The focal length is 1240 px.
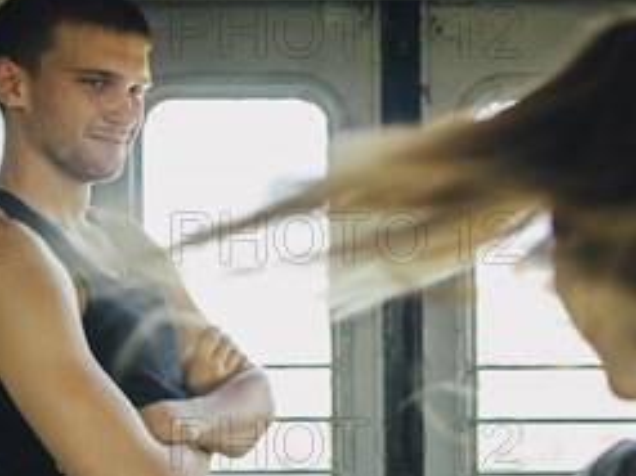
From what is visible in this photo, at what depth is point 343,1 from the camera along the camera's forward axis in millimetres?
3416

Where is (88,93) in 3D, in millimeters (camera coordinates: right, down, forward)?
(-464, -292, 2591)

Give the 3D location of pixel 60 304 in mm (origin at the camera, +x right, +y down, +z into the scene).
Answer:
(-447, 118, 2199)

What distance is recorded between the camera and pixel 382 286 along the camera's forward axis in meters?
1.22

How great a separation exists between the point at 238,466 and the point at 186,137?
920 millimetres

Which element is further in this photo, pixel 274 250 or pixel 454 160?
pixel 274 250

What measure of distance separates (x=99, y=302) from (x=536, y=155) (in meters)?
1.58

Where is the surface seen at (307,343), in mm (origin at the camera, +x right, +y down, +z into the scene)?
(-28, 294, 3447)

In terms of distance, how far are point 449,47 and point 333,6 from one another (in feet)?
1.10

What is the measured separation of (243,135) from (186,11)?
36 cm

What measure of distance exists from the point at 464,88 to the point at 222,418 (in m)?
1.35

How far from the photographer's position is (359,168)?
3.59ft

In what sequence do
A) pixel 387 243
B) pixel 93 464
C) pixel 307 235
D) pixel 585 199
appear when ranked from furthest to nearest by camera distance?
pixel 307 235 > pixel 93 464 > pixel 387 243 > pixel 585 199

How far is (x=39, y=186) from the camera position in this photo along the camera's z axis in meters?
2.55

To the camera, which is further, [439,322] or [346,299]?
[439,322]

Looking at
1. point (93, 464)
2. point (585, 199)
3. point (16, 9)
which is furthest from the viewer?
point (16, 9)

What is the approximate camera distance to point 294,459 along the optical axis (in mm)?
3408

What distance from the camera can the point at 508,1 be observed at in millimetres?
3374

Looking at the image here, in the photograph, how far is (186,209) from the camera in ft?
11.0

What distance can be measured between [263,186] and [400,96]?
7.48 feet

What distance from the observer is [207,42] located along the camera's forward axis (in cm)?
342

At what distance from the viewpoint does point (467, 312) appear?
11.2 ft
